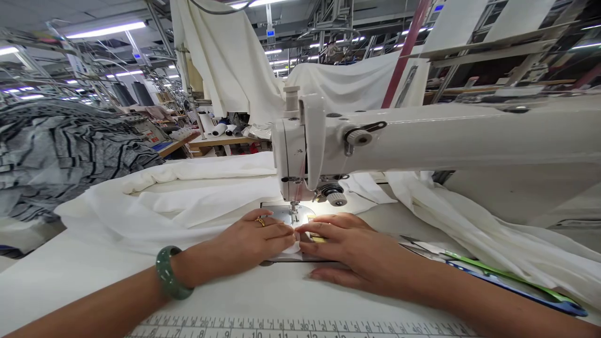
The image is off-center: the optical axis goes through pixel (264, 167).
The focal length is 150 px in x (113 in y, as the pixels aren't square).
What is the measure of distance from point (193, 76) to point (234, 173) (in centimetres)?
77.1

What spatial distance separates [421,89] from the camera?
0.58 m

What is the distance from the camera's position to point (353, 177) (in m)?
0.35

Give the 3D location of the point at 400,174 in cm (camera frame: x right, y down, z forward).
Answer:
(26.0, 1.8, 28.1)

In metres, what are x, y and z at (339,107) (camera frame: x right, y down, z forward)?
(0.347, -0.370, 0.682)

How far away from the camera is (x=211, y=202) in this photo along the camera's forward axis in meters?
0.29

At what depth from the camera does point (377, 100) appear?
66.9 centimetres

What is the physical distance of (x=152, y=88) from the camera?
4384 mm

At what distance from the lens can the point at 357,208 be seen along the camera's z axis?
0.27m

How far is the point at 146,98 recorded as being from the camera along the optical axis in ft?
3.10

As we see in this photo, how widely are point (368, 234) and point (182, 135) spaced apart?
1.07m

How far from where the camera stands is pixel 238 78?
66.9cm

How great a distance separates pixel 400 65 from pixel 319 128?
26.14 inches

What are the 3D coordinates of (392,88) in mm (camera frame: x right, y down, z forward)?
(435, -357, 499)

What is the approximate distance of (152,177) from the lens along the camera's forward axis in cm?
41.9
